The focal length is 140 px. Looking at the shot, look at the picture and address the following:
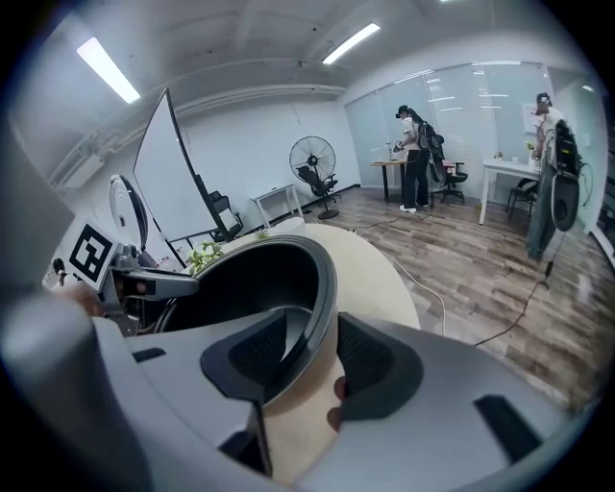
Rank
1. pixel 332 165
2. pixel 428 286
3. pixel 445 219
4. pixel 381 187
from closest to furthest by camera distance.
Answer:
pixel 428 286, pixel 445 219, pixel 332 165, pixel 381 187

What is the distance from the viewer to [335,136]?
3329 mm

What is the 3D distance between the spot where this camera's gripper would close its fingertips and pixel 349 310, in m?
0.160

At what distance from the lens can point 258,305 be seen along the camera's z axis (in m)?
0.188

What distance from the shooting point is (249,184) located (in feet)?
9.212

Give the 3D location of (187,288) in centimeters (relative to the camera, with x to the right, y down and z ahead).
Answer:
(-16.2, 6.0, 14.9)

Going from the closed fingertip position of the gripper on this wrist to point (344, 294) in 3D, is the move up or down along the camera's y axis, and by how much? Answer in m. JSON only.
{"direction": "down", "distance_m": 0.048}

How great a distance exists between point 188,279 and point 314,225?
49.5 centimetres

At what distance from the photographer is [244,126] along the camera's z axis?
2.366 meters

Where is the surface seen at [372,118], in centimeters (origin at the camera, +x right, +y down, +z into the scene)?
(141.6, -296.6, 267.1)

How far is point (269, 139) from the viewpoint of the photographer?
2.699 metres

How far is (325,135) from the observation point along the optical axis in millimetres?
3212

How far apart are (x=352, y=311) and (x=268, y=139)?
3.567 m

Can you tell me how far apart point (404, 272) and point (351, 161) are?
3.672 metres

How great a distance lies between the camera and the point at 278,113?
8.480 feet

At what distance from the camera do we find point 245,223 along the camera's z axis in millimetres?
3007

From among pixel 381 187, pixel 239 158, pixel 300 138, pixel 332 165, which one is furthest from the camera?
pixel 381 187

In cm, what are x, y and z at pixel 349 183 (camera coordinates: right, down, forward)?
(106.2, -174.9, 397.5)

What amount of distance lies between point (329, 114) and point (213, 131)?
282.6 cm

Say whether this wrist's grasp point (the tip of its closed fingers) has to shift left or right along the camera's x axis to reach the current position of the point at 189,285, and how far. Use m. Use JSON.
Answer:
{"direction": "left", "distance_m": 0.153}

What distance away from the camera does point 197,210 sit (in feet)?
7.610

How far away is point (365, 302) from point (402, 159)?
2758 millimetres

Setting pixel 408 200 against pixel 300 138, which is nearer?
pixel 408 200

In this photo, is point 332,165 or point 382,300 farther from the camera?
point 332,165

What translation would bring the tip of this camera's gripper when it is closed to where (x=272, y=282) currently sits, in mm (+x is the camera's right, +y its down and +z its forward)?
(-45, -1, 73)

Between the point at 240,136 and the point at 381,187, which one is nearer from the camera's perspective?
the point at 240,136

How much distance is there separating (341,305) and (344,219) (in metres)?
2.244
